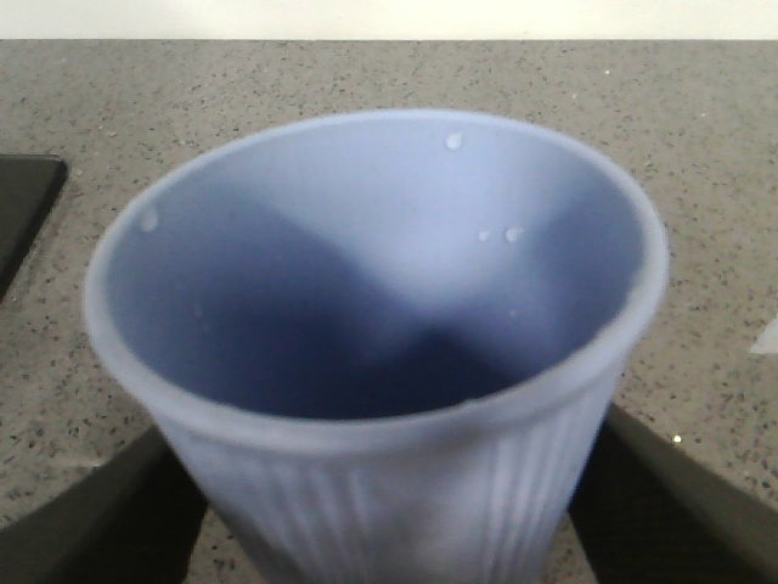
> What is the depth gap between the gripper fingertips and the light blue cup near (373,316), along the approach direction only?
roughly 2.1 centimetres
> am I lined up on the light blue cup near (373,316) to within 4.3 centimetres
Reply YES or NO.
YES
